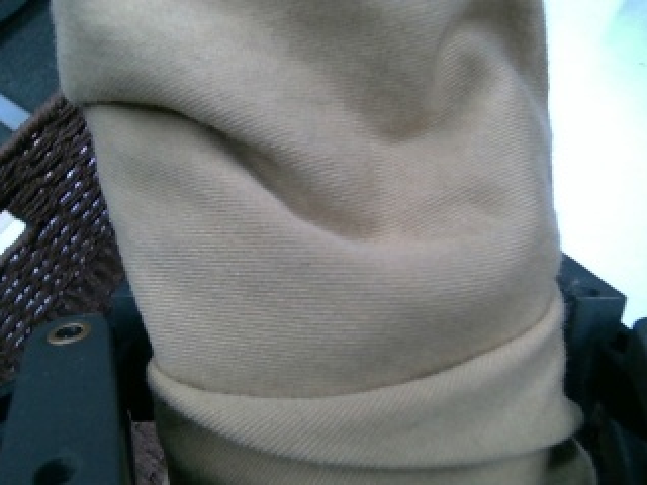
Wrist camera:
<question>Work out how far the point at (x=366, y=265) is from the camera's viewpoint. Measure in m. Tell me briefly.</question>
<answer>0.061 m from the camera.</answer>
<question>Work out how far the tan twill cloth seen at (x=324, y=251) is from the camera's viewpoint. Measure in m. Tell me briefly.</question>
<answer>0.061 m from the camera.</answer>
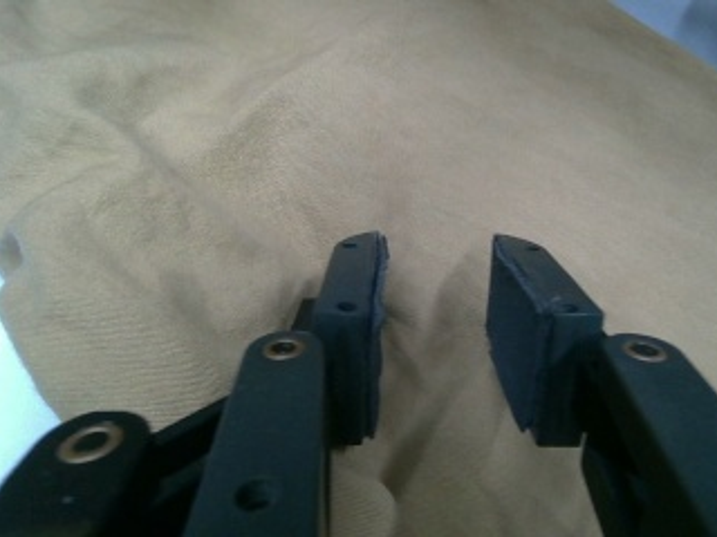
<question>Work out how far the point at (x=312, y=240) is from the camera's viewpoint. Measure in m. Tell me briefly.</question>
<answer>0.155 m from the camera.</answer>
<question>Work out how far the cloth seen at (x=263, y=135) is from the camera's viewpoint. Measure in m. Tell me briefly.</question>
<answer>0.175 m from the camera.</answer>
